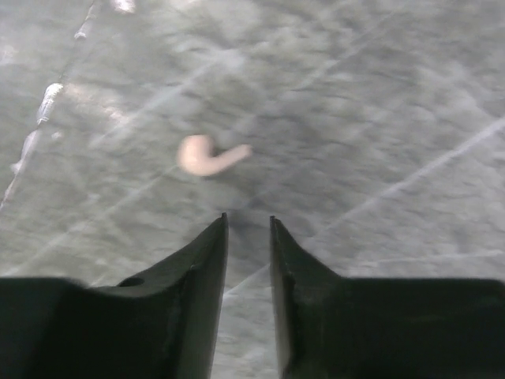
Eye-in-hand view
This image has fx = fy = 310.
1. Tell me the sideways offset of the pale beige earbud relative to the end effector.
left: 2.4 centimetres
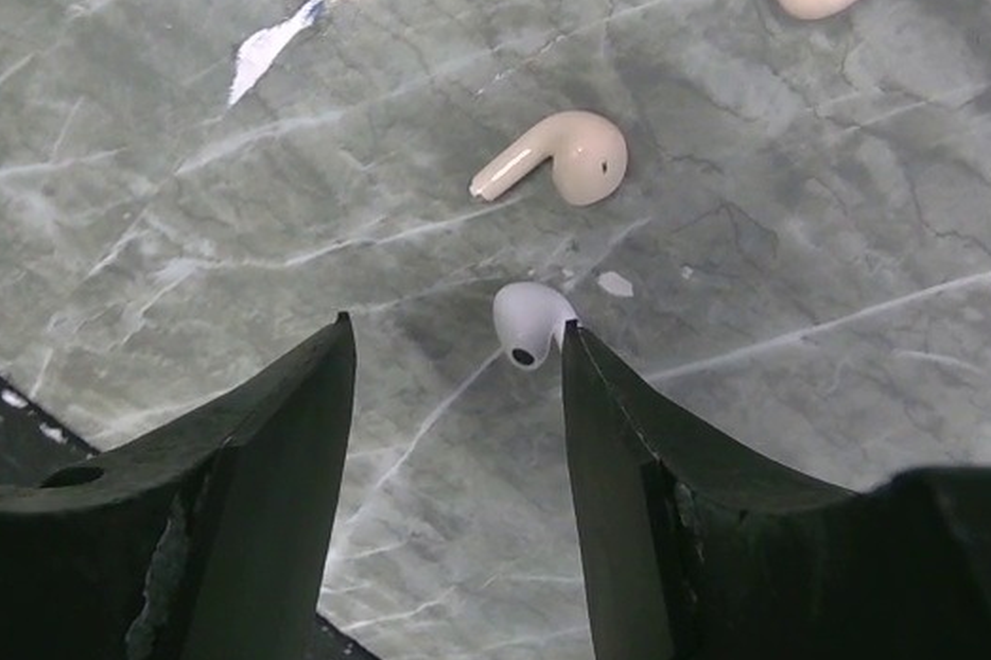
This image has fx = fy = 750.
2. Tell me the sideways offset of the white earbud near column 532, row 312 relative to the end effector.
right: 1.6 centimetres
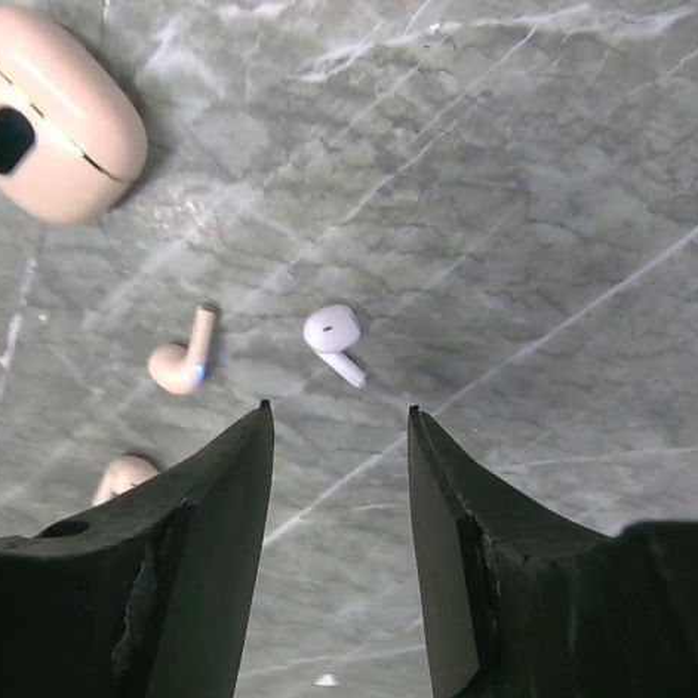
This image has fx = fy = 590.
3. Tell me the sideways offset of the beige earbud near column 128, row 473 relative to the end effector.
left: 7.9 centimetres
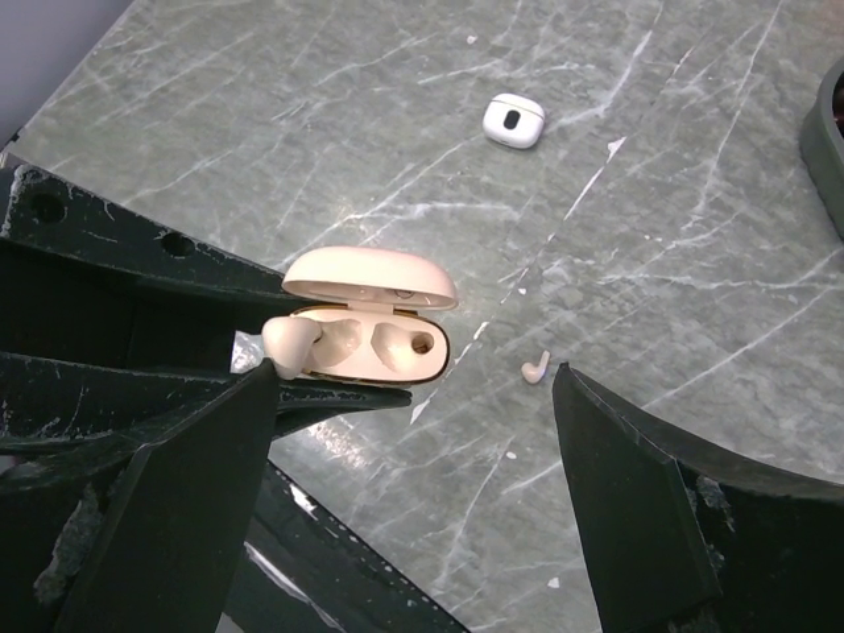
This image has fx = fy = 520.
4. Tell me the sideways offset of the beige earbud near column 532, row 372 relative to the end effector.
right: 8.9 centimetres
